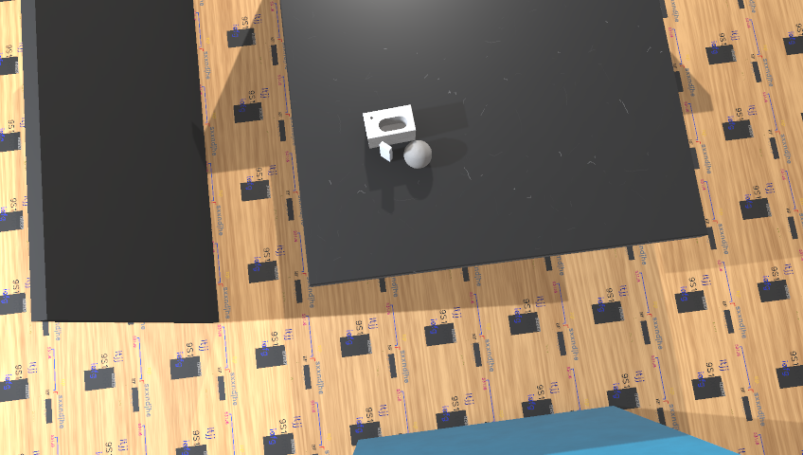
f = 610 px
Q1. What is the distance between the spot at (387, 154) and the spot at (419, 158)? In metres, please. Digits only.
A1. 0.047

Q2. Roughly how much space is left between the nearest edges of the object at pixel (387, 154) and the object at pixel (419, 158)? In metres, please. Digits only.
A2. 0.017

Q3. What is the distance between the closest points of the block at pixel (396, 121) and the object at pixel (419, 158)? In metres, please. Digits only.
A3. 0.008

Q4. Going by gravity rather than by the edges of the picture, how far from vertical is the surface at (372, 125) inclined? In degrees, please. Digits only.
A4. 90

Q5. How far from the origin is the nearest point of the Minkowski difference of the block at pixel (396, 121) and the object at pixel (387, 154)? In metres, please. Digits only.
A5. 0.010

